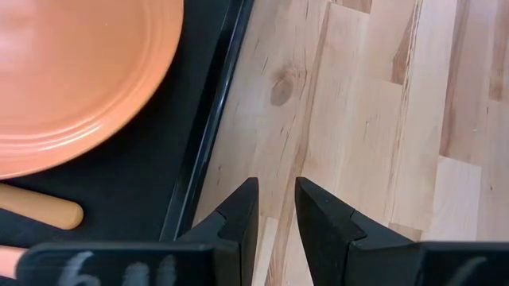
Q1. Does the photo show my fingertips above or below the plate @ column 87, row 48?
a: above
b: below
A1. b

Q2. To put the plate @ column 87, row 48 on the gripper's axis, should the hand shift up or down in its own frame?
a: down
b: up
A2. b

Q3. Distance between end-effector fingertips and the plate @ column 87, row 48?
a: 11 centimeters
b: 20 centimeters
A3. b

